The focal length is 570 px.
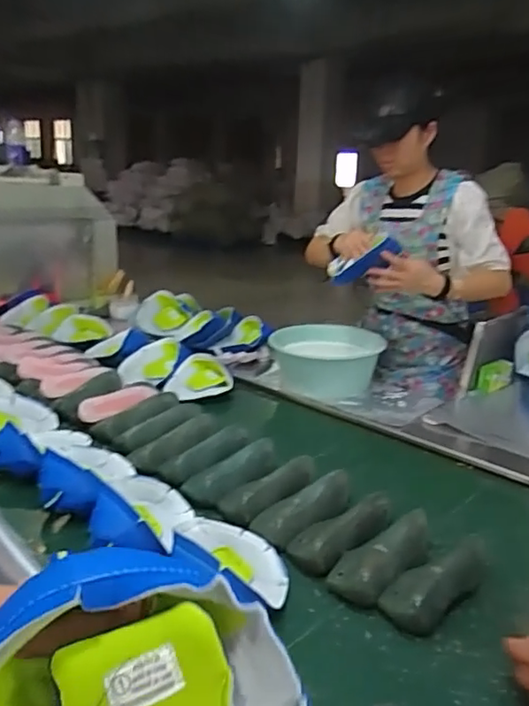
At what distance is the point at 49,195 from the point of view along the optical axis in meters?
2.23

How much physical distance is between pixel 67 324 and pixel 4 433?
2.957ft

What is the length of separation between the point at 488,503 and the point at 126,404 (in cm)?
81.7

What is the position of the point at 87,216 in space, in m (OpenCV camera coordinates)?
(-0.669, -0.520, 2.296)

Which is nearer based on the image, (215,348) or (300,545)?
(300,545)

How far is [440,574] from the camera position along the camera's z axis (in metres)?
0.77

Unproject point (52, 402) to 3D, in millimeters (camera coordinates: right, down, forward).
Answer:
(-485, 116, 1394)

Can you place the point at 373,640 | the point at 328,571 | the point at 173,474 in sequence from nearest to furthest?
the point at 373,640
the point at 328,571
the point at 173,474

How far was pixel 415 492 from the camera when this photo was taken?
1.10 metres

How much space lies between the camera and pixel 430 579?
2.523 feet

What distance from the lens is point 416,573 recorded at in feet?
2.61

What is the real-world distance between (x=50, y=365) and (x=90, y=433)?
375mm

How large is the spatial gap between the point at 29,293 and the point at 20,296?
1.42 inches

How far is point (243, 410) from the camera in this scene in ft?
4.90

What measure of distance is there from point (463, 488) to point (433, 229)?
2.477ft

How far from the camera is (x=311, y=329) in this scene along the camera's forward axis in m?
1.72

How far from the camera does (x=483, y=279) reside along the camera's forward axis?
148.1 cm

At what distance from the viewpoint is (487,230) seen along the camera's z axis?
4.865ft

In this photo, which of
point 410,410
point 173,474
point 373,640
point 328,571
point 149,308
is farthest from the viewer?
point 149,308

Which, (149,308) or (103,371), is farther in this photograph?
(149,308)

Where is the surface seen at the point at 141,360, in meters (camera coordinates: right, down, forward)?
(-0.340, 0.024, 1.675)

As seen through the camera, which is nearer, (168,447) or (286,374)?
(168,447)

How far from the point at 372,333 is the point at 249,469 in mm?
760
